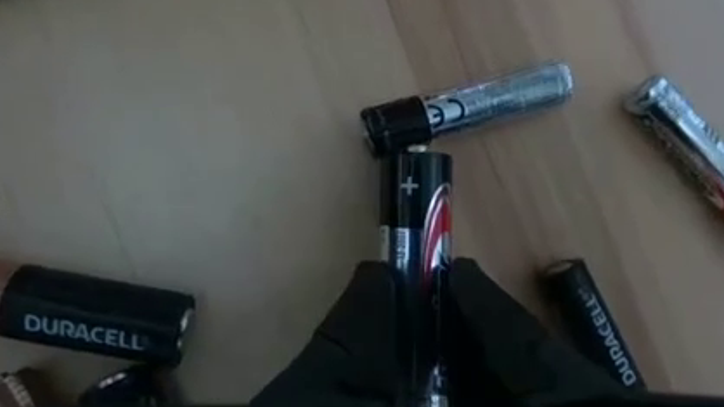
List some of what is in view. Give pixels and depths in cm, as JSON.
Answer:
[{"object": "wooden counter", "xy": [226, 97], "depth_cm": 11.7}, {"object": "slim black-and-red cylindrical battery", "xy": [418, 226], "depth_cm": 10.4}]

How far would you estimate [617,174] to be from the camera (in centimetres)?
12.3

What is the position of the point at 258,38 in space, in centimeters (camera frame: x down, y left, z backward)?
(-3.5, 2.2, -11.8)

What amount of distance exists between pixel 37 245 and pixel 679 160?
0.135 meters

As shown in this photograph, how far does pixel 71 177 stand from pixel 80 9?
0.116 feet

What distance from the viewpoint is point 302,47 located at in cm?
11.8

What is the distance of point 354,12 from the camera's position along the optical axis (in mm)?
120

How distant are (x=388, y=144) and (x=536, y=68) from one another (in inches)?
1.41

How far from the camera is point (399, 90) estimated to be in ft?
0.392

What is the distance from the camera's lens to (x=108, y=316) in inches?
3.97

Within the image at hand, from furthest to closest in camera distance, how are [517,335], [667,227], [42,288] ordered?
1. [667,227]
2. [42,288]
3. [517,335]

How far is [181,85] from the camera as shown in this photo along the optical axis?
0.380 feet

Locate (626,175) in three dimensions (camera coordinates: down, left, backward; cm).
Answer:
(-0.6, -5.7, -12.3)

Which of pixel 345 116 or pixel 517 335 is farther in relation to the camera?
pixel 345 116

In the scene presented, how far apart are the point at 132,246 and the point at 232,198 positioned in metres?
0.022

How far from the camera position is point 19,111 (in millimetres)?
113

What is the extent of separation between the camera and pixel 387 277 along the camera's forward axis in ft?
0.312

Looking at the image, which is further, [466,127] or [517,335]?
[466,127]
